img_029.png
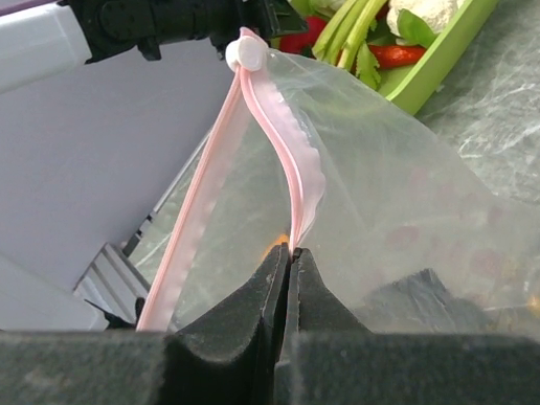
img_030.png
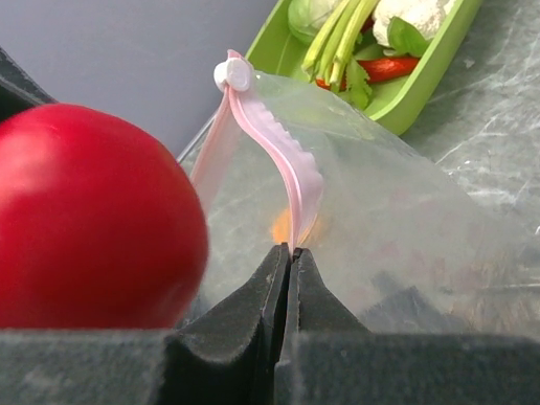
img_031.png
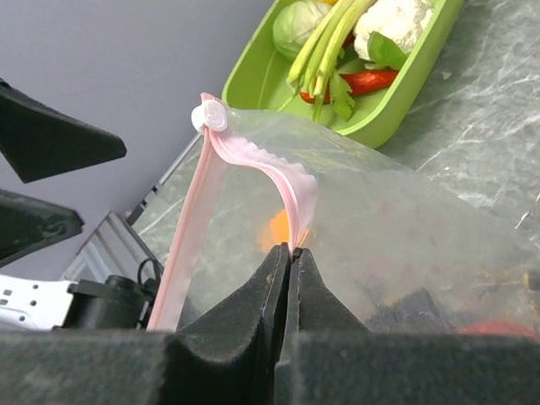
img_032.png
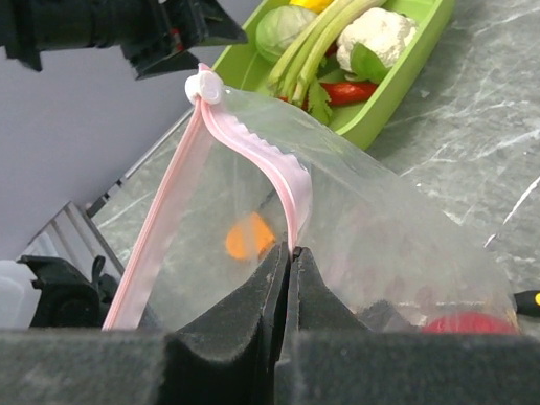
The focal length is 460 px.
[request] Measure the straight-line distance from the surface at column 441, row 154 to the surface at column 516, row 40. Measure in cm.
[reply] 18.5
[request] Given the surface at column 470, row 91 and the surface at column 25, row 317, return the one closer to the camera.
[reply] surface at column 25, row 317
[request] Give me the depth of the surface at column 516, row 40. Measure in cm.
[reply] 53.6
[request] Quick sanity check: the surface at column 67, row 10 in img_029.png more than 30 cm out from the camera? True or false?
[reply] true
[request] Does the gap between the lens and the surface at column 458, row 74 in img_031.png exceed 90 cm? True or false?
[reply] false
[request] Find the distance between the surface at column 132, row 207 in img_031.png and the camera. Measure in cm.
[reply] 83.4
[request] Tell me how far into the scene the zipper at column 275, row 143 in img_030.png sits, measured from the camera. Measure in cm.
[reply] 17.1
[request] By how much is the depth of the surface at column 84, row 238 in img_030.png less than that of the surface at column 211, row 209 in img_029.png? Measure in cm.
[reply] 11.6
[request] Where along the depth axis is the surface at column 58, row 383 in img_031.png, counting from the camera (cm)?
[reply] 3.2
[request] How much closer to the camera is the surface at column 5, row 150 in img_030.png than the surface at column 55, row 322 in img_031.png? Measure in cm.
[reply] 36.7
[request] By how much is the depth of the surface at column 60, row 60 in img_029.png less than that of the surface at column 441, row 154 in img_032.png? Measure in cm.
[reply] 8.7
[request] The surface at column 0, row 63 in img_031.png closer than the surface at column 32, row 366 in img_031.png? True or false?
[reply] false
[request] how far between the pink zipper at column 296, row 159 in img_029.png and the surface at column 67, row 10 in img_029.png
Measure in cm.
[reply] 34.9
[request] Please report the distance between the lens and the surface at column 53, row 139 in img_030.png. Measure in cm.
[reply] 11.8
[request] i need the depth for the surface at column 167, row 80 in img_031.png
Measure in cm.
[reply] 76.7
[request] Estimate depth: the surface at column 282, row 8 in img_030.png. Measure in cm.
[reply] 65.6
